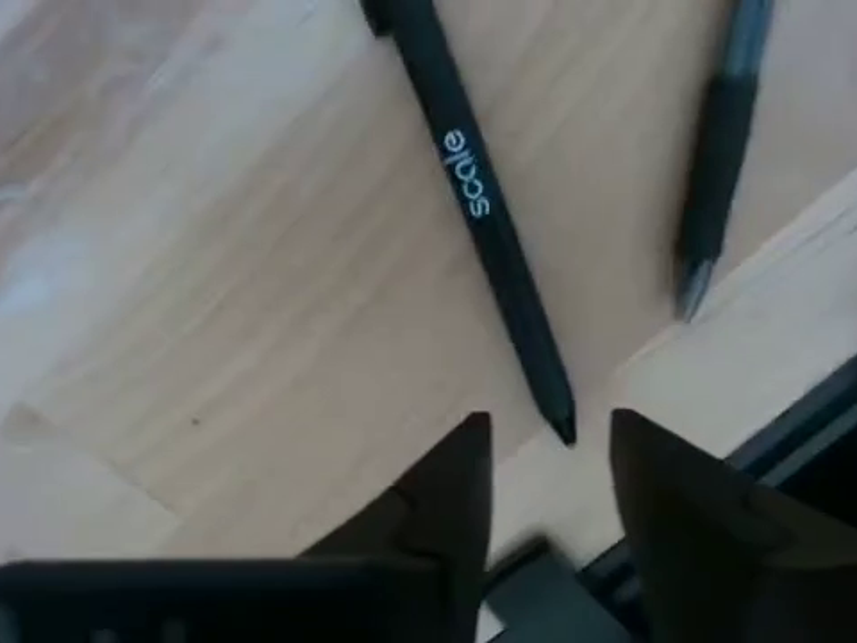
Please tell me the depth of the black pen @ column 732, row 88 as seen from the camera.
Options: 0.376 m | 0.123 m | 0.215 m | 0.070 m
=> 0.123 m
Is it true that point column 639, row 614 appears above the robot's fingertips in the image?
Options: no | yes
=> no
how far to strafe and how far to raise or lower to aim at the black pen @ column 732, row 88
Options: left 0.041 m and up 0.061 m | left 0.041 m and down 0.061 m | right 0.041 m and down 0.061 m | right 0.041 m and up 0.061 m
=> right 0.041 m and up 0.061 m
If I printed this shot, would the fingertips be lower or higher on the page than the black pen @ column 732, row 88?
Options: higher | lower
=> lower
